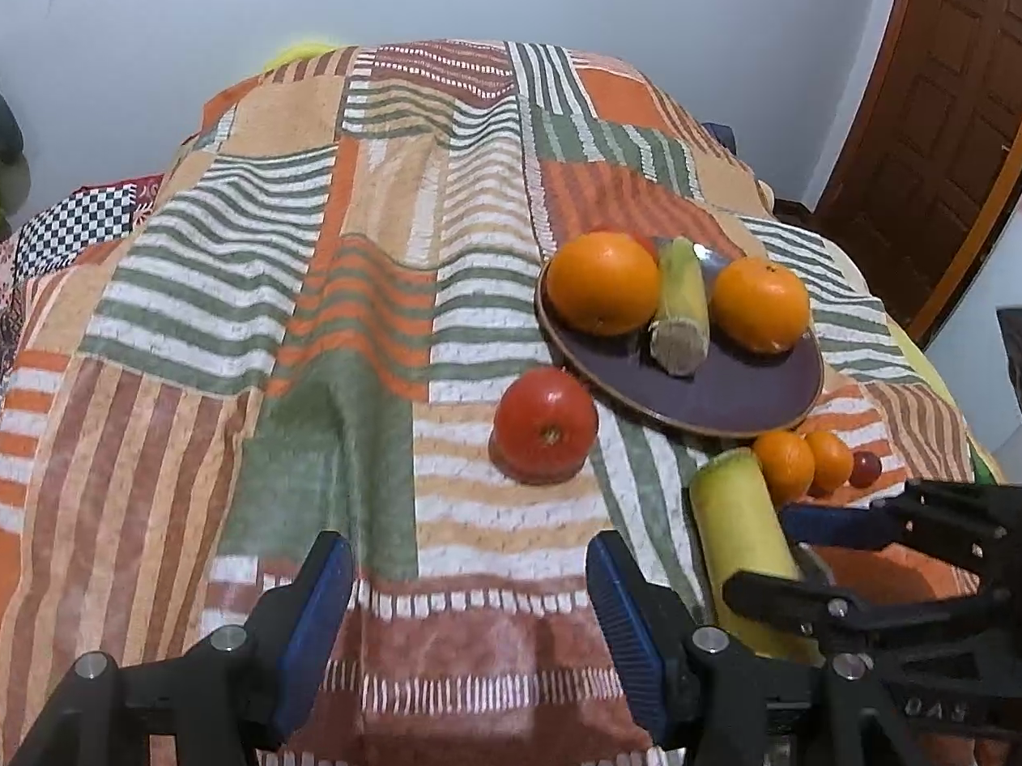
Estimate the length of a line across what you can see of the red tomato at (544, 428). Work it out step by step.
Real size ≈ 4.3 cm
Endpoints: (498, 405), (589, 450)
Apparent size = √((589 − 498)² + (450 − 405)²) = 102 px
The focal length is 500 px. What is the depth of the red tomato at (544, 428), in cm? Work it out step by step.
Depth = focal length × real size / apparent size = 500 × 4.3 / 102 = 21.1 cm
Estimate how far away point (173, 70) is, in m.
0.864
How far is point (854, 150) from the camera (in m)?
1.423
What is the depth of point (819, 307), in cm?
32.5
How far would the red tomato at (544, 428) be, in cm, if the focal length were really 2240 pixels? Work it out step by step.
Depth = focal length × real size / apparent size = 2240 × 4.3 / 102 = 94.4 cm
